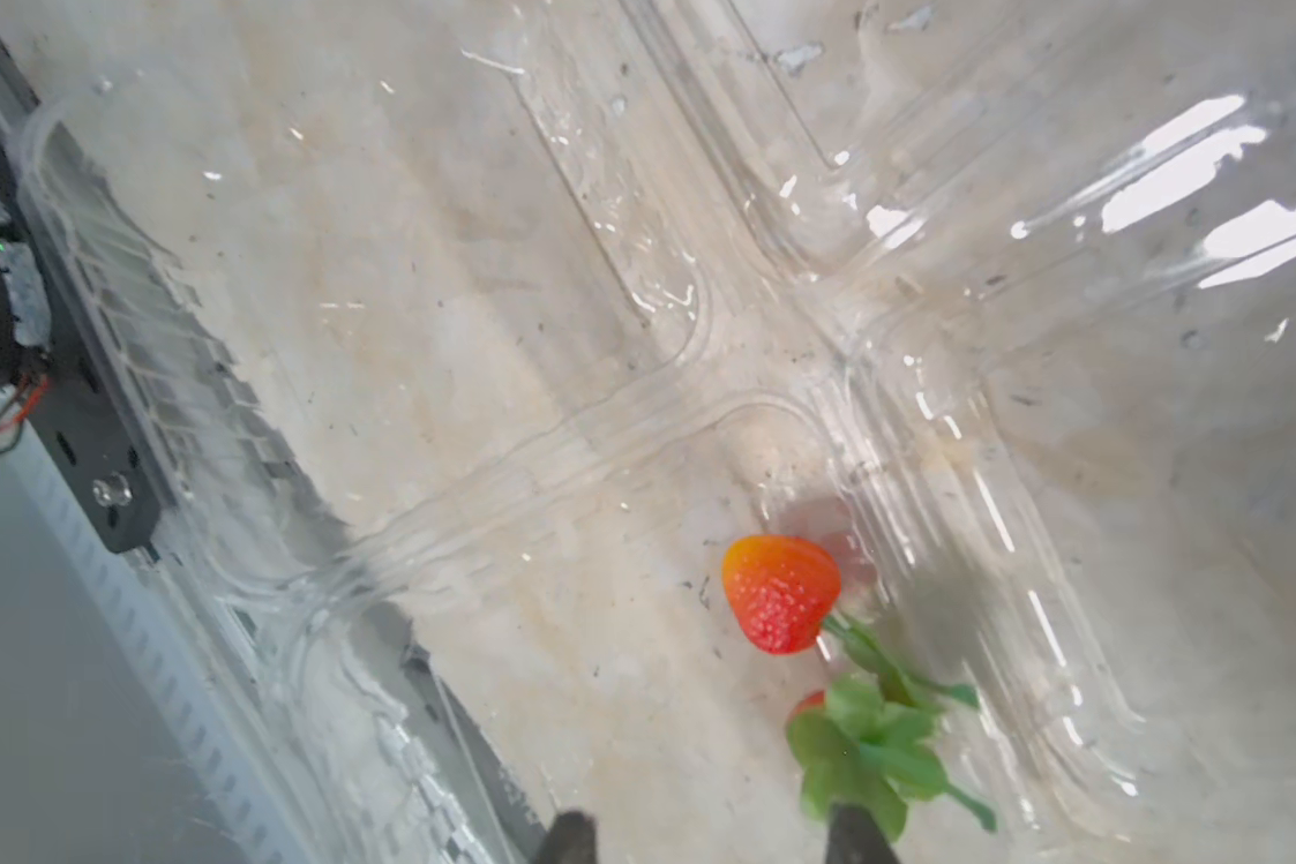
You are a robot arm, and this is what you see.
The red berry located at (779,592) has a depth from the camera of 14.8 cm.
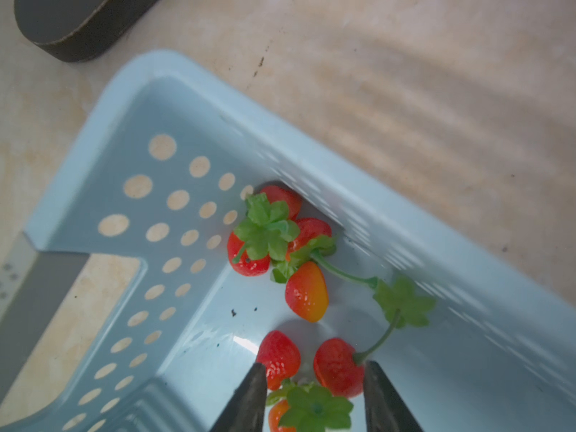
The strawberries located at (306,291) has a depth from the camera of 10.8 cm.
